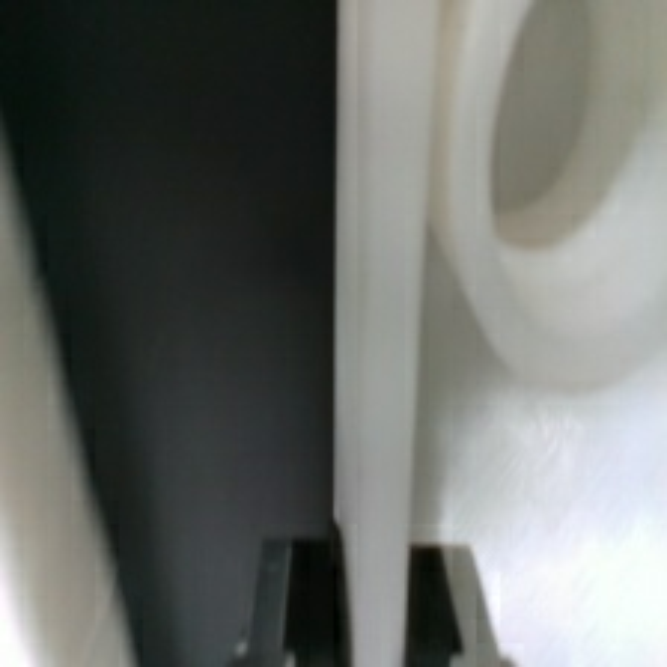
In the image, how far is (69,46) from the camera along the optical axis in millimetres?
102

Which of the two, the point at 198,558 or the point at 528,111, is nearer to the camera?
the point at 528,111

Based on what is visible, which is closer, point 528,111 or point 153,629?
point 528,111

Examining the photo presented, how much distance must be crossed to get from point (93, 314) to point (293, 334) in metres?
0.048

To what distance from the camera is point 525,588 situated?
0.128 m

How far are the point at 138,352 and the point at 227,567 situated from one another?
0.131 ft

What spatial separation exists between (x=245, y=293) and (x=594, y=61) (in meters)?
0.084

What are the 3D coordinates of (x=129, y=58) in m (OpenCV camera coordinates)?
(-0.046, -0.033, 0.103)

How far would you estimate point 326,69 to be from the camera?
10.6 centimetres

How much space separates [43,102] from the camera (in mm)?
104

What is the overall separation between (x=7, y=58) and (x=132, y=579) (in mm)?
77

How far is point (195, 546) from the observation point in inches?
4.97

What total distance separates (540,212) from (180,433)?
0.304 ft

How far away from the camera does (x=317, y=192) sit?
0.362 feet

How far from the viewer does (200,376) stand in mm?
118

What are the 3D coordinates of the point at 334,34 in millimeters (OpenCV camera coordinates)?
(-1, -37, 104)

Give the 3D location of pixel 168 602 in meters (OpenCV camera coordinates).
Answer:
(-0.047, 0.042, 0.129)

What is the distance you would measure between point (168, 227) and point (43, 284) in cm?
3.0

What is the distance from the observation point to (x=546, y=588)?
128 mm

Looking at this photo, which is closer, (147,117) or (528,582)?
(147,117)

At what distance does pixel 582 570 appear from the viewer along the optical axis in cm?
12.8
